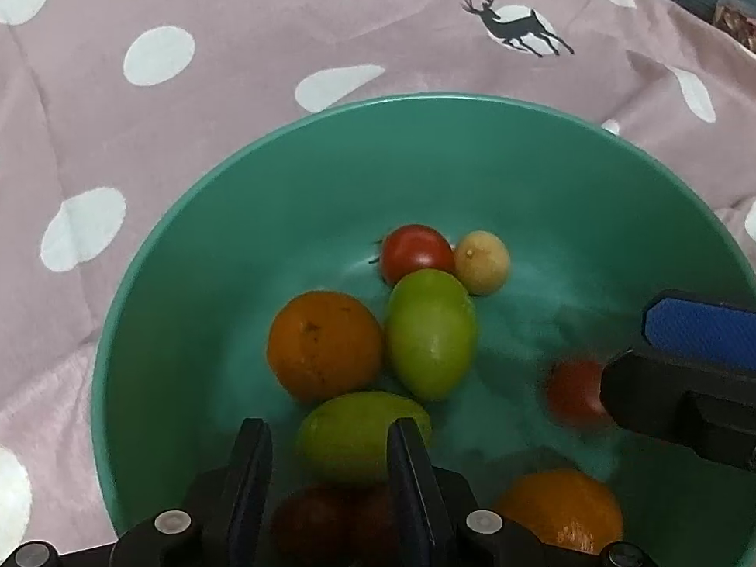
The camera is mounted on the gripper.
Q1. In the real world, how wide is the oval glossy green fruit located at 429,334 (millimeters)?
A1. 35mm

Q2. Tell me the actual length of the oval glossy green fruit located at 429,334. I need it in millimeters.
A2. 50mm

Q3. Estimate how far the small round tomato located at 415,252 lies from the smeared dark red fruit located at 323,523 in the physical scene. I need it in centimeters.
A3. 11.5cm

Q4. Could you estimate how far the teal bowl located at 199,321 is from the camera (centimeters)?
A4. 17.1cm

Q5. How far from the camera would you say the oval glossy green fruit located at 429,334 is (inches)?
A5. 6.6in

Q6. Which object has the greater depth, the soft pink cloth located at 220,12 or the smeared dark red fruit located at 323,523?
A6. the soft pink cloth

